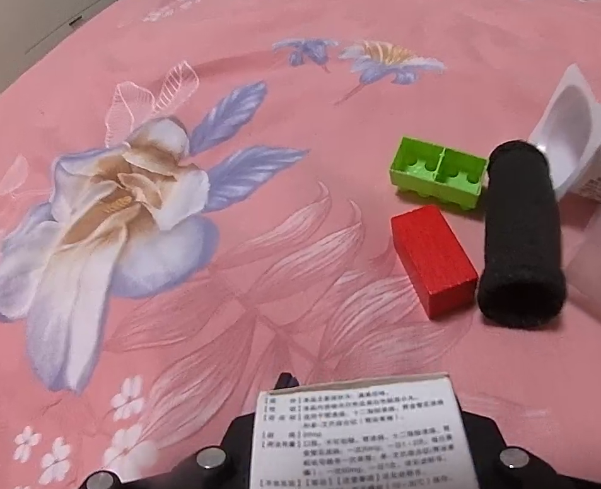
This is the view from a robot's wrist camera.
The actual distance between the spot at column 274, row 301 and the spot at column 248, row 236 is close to 0.039 m.
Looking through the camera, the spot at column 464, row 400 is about 0.112 m away.
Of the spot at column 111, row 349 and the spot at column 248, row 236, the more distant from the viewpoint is the spot at column 248, row 236.
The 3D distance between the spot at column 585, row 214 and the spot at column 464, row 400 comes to 0.119 m.
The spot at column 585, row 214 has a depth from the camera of 0.154 m.
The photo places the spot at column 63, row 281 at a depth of 0.193 m.
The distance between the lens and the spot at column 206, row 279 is 0.161 m.
